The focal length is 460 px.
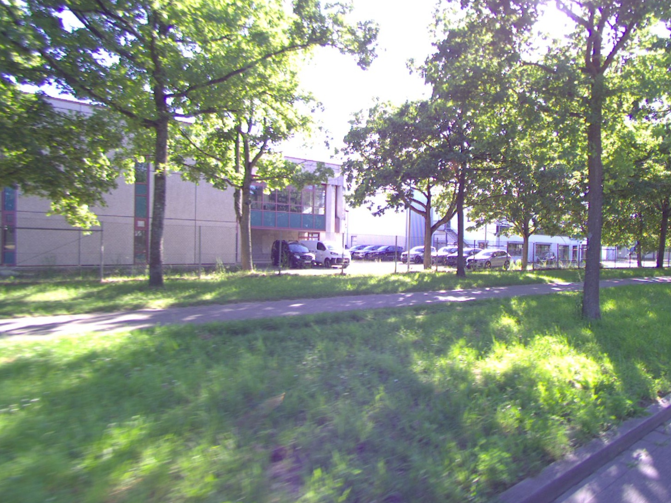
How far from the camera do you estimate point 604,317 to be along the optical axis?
8689mm

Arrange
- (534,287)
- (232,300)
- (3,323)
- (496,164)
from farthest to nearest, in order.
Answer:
1. (496,164)
2. (534,287)
3. (232,300)
4. (3,323)

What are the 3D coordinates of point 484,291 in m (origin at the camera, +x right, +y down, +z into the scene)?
(4.45, 1.16, 13.49)

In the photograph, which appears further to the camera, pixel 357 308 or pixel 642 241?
pixel 642 241

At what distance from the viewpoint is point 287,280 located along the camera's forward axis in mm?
14170

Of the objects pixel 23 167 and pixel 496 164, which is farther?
pixel 496 164

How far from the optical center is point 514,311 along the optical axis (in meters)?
9.26

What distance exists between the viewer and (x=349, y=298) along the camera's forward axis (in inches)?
436

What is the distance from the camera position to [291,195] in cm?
3585

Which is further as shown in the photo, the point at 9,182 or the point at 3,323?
the point at 9,182

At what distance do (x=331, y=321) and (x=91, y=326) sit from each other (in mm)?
3667

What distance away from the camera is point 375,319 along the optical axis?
317 inches

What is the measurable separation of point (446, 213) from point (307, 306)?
15.7 m

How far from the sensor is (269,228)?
37.3 meters

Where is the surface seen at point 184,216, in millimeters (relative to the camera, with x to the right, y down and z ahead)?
(-8327, -1855, 25881)

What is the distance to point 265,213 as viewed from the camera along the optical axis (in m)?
34.6

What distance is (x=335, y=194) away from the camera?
37419 mm

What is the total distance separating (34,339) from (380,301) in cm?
689

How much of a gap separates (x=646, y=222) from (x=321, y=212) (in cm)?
2789

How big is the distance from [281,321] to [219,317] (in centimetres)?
128

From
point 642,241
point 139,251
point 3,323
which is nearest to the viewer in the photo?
point 3,323

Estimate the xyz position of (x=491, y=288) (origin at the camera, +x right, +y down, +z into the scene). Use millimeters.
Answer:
(4995, 1142, 14484)

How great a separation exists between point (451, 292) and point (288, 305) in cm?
544
